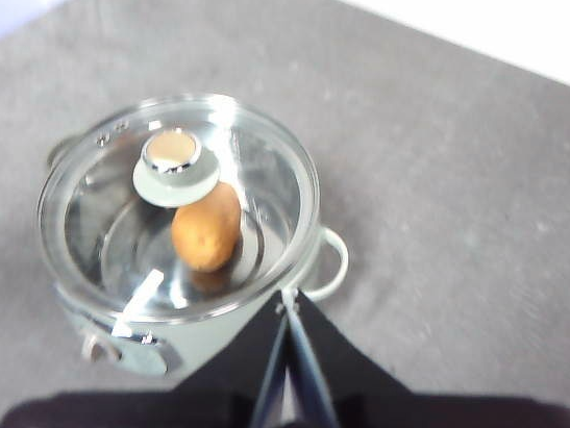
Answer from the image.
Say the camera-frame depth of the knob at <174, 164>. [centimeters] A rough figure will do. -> I'd say 36 centimeters.
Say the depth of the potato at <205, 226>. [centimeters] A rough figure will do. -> I'd say 43 centimeters.
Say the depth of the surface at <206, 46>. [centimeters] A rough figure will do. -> I'd say 76 centimeters.
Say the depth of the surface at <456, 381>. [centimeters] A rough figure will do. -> I'd say 45 centimeters.
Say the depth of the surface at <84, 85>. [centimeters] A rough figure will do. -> I'd say 70 centimeters.
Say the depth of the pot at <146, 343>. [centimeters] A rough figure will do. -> I'd say 36 centimeters.
